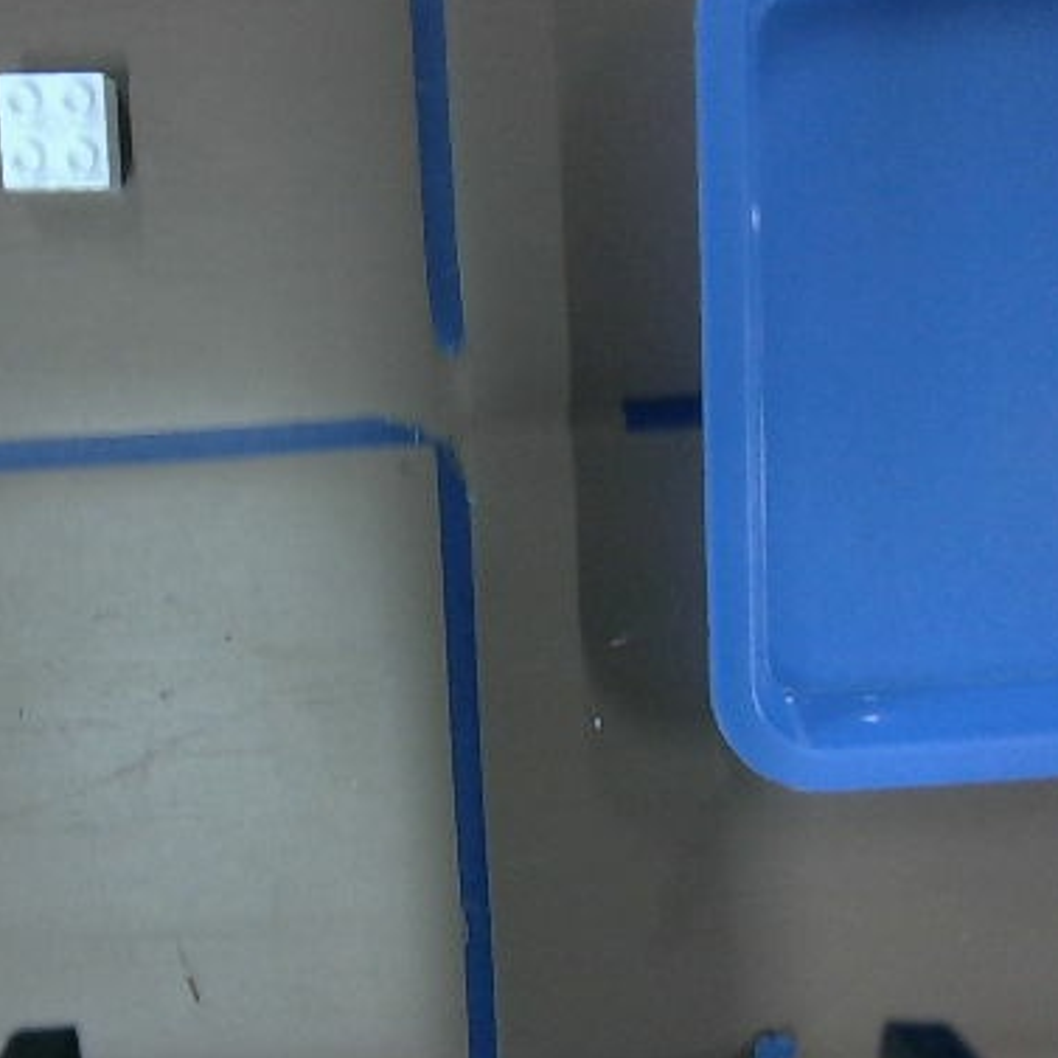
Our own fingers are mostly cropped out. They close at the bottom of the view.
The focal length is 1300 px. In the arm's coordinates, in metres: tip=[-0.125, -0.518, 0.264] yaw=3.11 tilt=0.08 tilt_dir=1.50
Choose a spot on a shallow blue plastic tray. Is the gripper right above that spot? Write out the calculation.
Shallow blue plastic tray: at (992, 113)
Where the gripper would land: (431, 588)
Gap right in the image ≈ 0.173 m
Gap up in the image ≈ 0.146 m
Image right, in the arm's axes = (cos(yaw), sin(yaw)) = (cos(3.11), sin(3.11)) = (-1.000, 0.032)
Image up, in the arm's axes = (-sin(yaw), cos(yaw)) = (-0.032, -1.000)
Move = gap right × image right + gap up × image up = 0.173 × (-1.000, 0.032) + 0.146 × (-0.032, -1.000) = (-0.178, -0.140) m
Target = tip + move = (-0.125, -0.518) + (-0.178, -0.140) = (-0.303, -0.658) m
Length of the move = √((-0.178)² + (-0.140)²) = 0.226 m
Lined up (within 0.02 m)? 0.226 ≥ 0.02, so no
